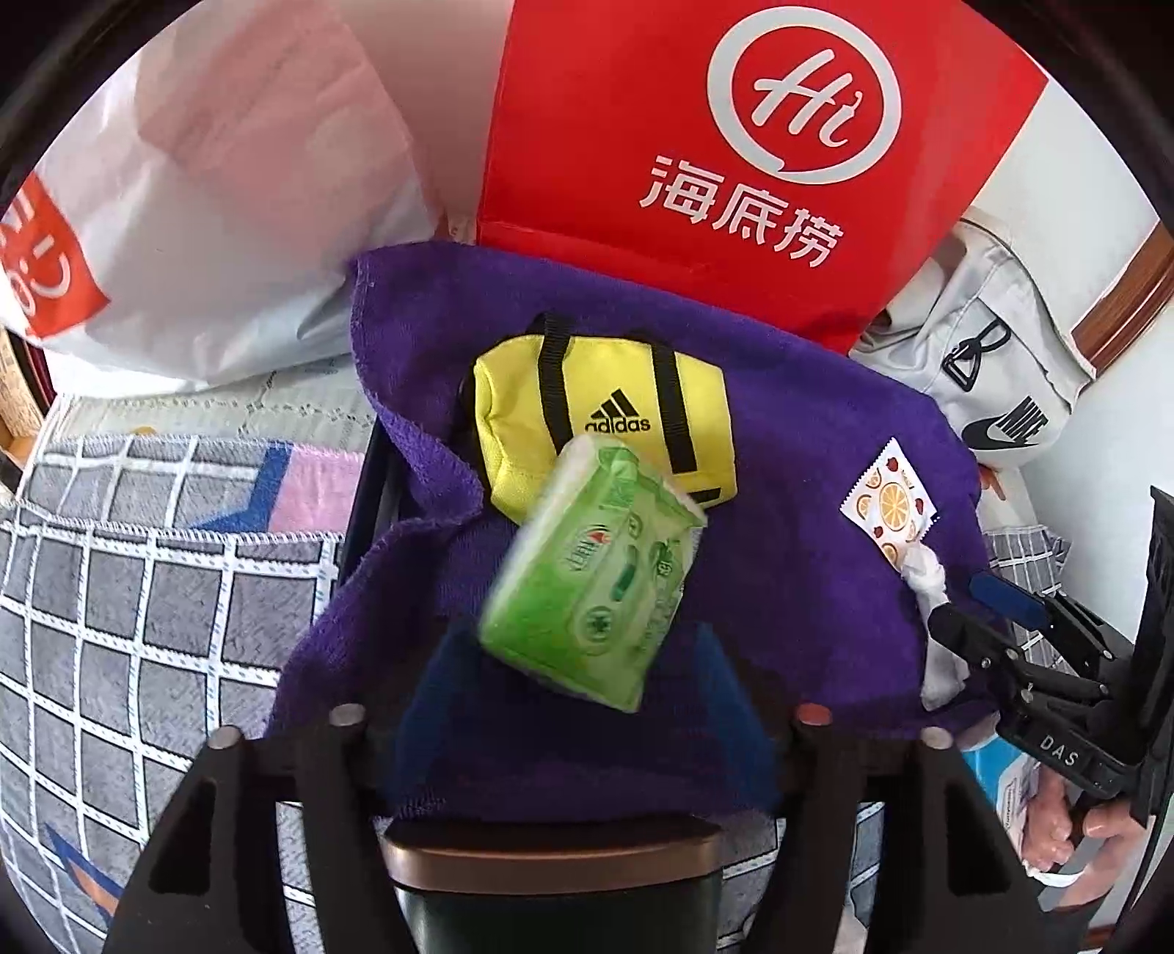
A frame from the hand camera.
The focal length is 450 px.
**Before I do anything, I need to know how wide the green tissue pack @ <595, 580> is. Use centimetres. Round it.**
5 cm

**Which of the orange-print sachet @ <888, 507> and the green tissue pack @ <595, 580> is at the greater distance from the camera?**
The orange-print sachet

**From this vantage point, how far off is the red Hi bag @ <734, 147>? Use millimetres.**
127 mm

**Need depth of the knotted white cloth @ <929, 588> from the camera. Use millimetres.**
188 mm

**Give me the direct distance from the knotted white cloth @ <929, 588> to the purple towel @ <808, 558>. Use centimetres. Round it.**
9 cm

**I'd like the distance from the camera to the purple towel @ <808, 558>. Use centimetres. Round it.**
19 cm

